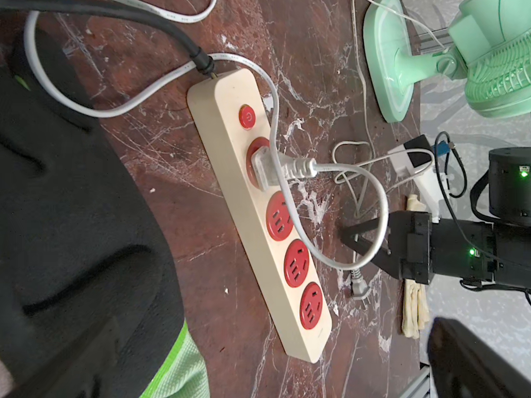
gripper cam: up or down to line up with the cream power strip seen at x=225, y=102? Return JSON. Answer: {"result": "up"}
The cream power strip is to the right of the end effector, true? Return JSON. Answer: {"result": false}
how far forward along the gripper's pointing direction is the cream power strip relative to the finger tips
I need it in centimeters. Return JSON. Answer: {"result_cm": 14.7}
